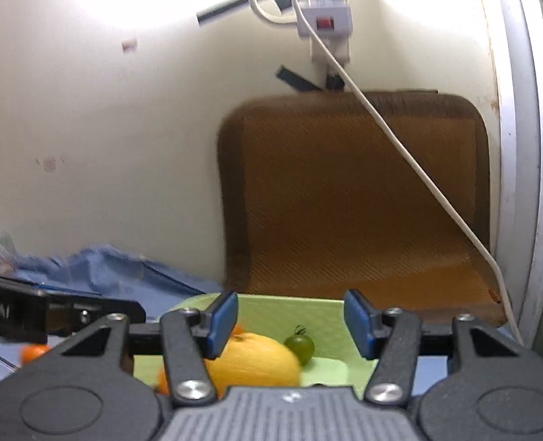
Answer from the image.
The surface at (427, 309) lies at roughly 32.9cm from the camera.
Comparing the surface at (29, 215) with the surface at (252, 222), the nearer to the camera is the surface at (252, 222).
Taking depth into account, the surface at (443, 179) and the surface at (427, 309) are 18.1cm apart.
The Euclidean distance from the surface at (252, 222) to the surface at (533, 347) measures 47.5cm.
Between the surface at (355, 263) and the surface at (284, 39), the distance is 33.0cm.
